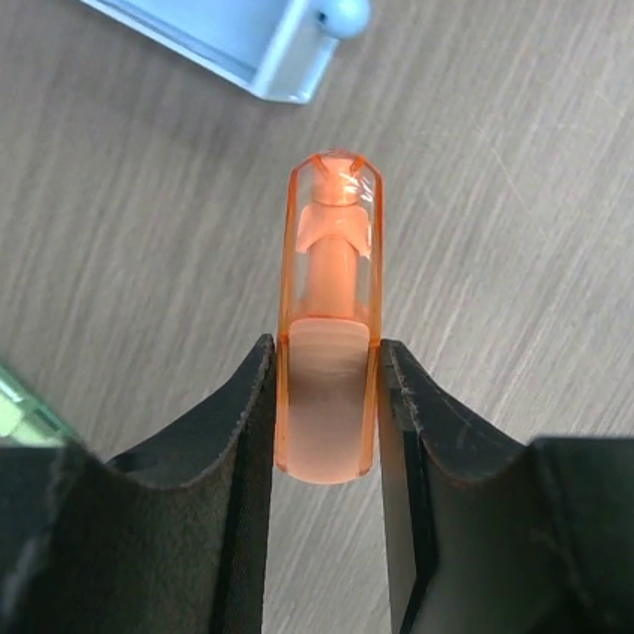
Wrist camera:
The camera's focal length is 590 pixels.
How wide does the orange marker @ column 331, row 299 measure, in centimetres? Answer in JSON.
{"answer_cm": 2.4}
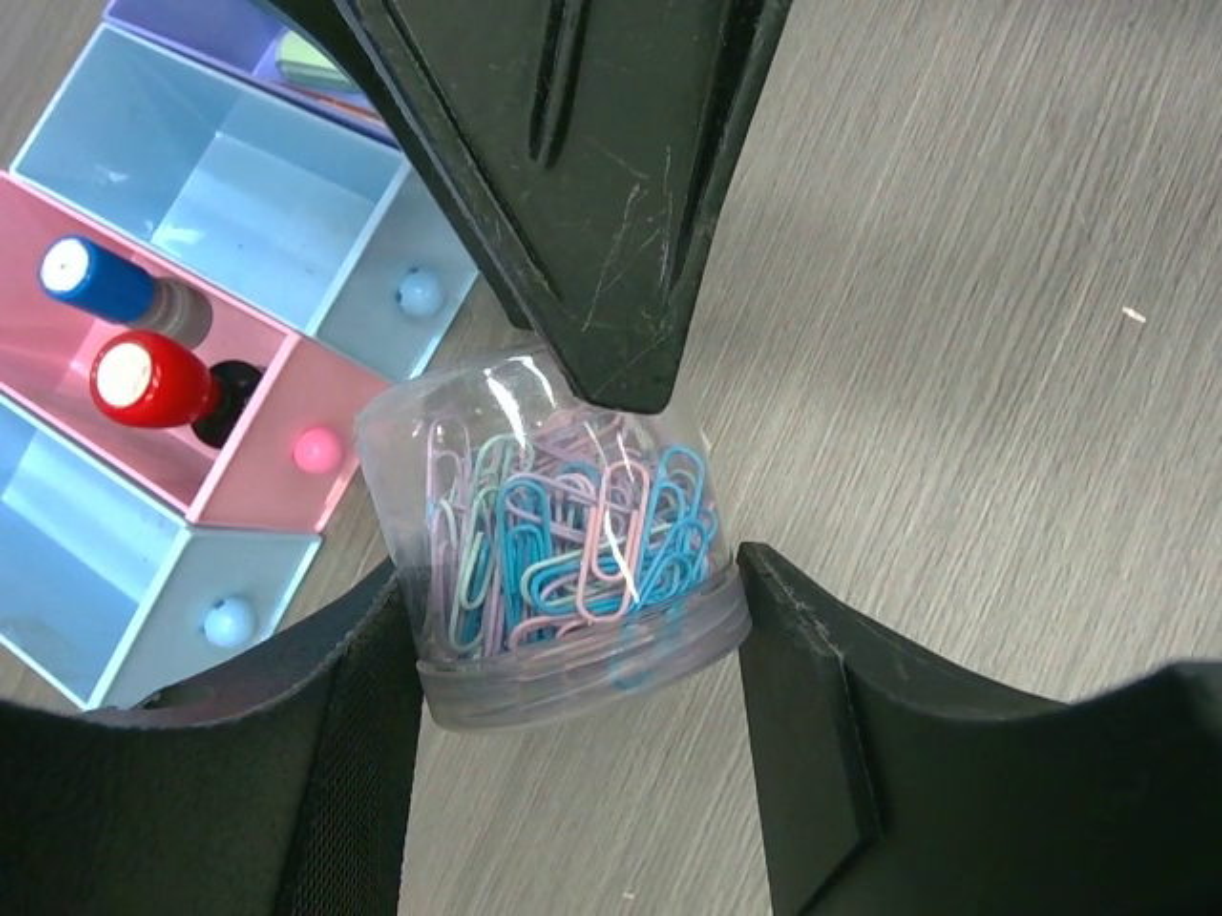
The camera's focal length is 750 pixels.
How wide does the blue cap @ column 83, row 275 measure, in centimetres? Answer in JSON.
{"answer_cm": 2.6}
